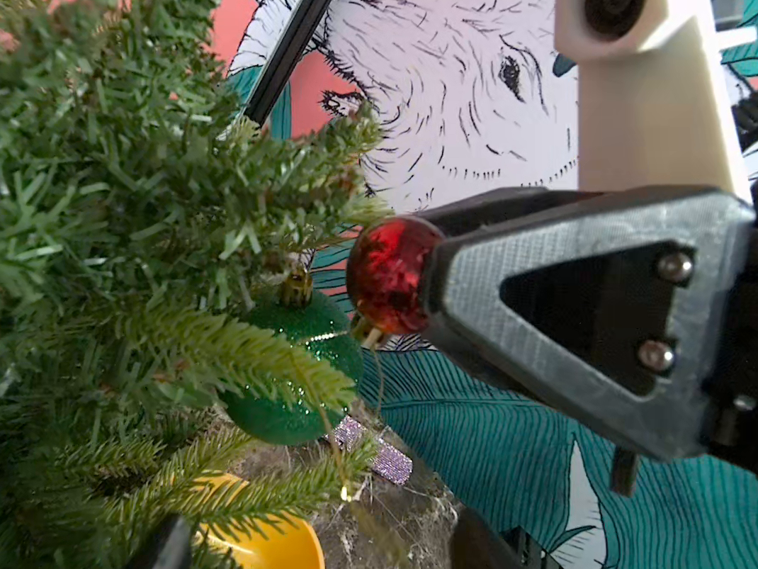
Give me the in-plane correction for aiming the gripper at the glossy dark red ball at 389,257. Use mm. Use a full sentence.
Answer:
In the wrist camera view, aligning the jaws with the glossy dark red ball at 389,257 takes a move of 16 millimeters to the right and 39 millimeters up.
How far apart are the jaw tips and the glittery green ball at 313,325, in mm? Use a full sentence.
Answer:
The glittery green ball at 313,325 is located 78 millimeters from the end effector's fingertips.
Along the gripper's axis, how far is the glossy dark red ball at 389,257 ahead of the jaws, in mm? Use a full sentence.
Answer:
Measured along the approach axis, the fingertips are short of the glossy dark red ball at 389,257 by 38 millimeters.
